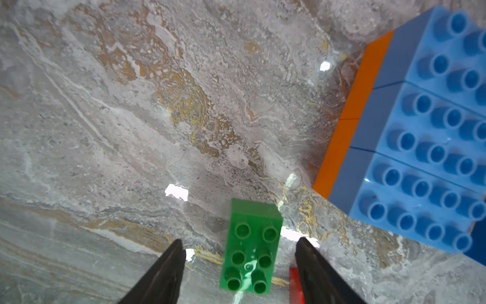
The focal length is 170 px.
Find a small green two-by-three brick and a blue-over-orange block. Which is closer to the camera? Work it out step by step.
Small green two-by-three brick: pixel (252, 223), depth ~ 10.0 cm
Blue-over-orange block: pixel (420, 126), depth ~ 7.9 cm
Compare the depths: 7.9 < 10.0
Answer: blue-over-orange block
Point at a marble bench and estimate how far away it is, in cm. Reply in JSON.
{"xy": [118, 105], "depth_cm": 10.7}
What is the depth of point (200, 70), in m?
0.107
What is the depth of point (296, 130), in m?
0.115
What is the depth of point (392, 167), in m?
0.075
